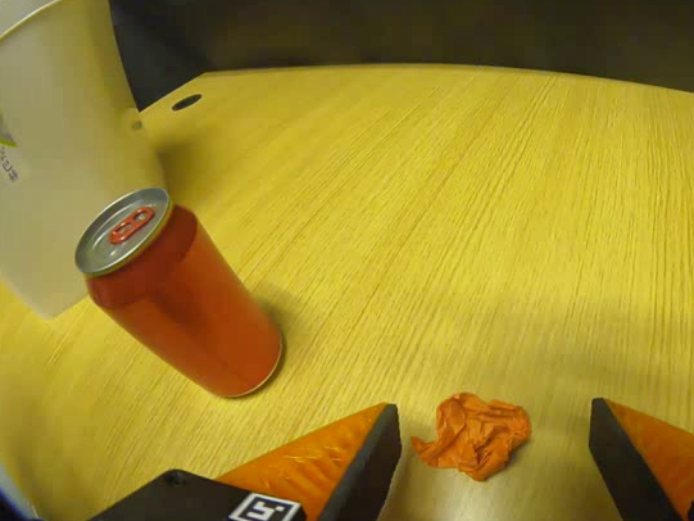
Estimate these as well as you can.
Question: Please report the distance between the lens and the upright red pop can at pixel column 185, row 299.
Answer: 15.2 centimeters or so.

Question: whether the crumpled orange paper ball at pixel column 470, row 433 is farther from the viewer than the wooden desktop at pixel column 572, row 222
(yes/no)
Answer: No.

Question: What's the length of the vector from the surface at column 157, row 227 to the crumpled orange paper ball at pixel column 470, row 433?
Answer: The distance is about 15.1 centimeters.

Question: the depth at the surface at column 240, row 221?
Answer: Maybe 31.4 centimeters.

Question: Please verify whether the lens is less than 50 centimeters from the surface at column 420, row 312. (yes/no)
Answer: Yes.

